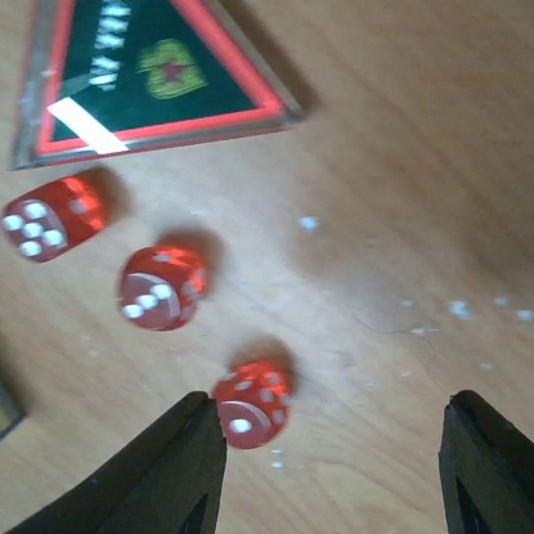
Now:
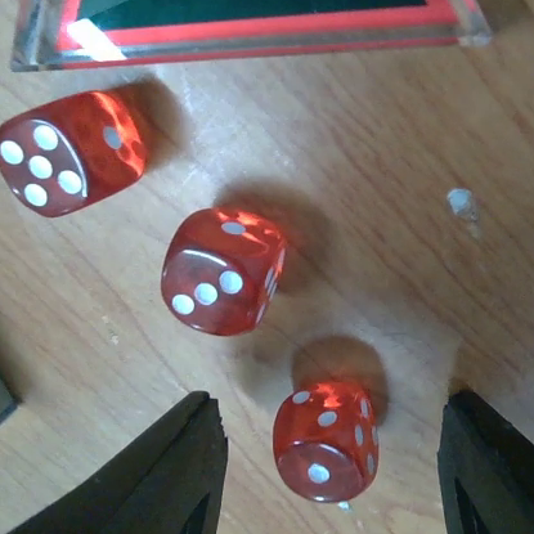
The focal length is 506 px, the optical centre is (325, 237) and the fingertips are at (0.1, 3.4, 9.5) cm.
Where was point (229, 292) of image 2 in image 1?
[161, 299]
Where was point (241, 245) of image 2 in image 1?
[167, 267]
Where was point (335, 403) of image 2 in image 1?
[252, 377]
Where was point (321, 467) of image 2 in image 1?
[241, 422]
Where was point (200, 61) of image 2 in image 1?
[131, 153]
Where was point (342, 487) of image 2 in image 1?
[259, 434]
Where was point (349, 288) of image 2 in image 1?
[250, 293]
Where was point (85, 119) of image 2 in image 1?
[60, 196]
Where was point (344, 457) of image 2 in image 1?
[256, 410]
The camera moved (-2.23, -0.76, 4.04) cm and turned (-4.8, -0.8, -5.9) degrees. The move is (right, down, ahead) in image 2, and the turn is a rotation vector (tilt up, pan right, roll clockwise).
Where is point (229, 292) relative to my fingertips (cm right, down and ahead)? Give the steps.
Same point in image 1: (161, 299)
Lens distortion: small
With the camera's turn undone = (161, 299) rotated by (4.8, 0.8, 5.9) degrees = (166, 240)
Shift in x = 166 - 229 = -63 px
Pixels from centre = 166 - 325 = -159 px
Depth = (focal length * move right - pixels from centre * move ahead) / shift = (506 * (-2.23) - (-159) * 4.04) / (-63) = (-1128.38 - (-642.36)) / (-63) = -486.02 / (-63) = 7.7 cm
Right of the camera = (x - centre x) * depth / focal length = (229 - 325) * 7.7 / 506 = -1.5 cm
Down from the camera = (y - centre y) * depth / focal length = (292 - 237) * 7.7 / 506 = 0.8 cm
Offset = (right, down, depth) - fingertips = (-1.5, 0.8, 7.7) - (0.1, 3.4, 9.5) = (-1.6, -2.6, -1.8) cm
Would closing now pinch that exact spot? no
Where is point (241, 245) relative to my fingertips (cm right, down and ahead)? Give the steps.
Same point in image 1: (167, 267)
Lens distortion: small
With the camera's turn undone = (167, 267) rotated by (4.8, 0.8, 5.9) degrees = (175, 209)
Shift in x = 175 - 241 = -66 px
Pixels from centre = 175 - 325 = -150 px
Depth = (focal length * move right - pixels from centre * move ahead) / shift = (506 * (-2.23) - (-150) * 4.04) / (-66) = (-1128.38 - (-606)) / (-66) = -522.38 / (-66) = 7.9 cm
Right of the camera = (x - centre x) * depth / focal length = (241 - 325) * 7.9 / 506 = -1.3 cm
Down from the camera = (y - centre y) * depth / focal length = (245 - 237) * 7.9 / 506 = 0.1 cm
Offset = (right, down, depth) - fingertips = (-1.3, 0.1, 7.9) - (0.1, 3.4, 9.5) = (-1.4, -3.3, -1.6) cm
Would closing now pinch that exact spot? no
